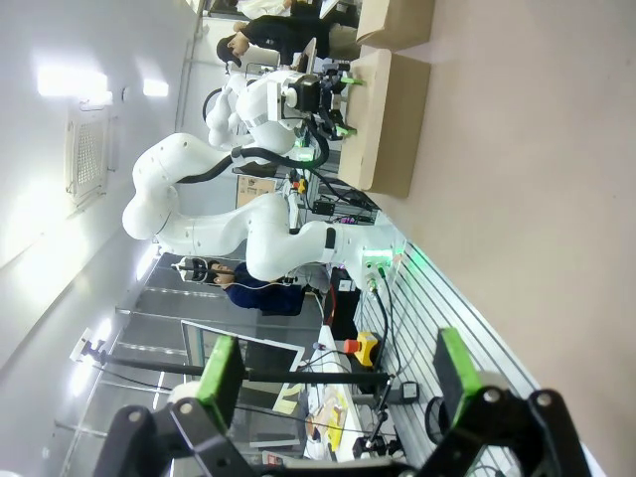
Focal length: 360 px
Comparing point x=442, y=286 and point x=593, y=136, the more distant object is point x=442, y=286.
Between point x=116, y=147 and point x=37, y=251, the lens is nearest to point x=37, y=251.
Along the camera's viewing axis, point x=61, y=328 is 230.5cm out.
The camera sees point x=569, y=378 at a depth of 23.6cm.
The distance from the camera to point x=346, y=256 comes out to 94.2cm.
The distance from point x=442, y=286 to point x=116, y=147 is 320.8cm.
A straight line from point x=37, y=251 to point x=61, y=328 would be 79.1cm long.
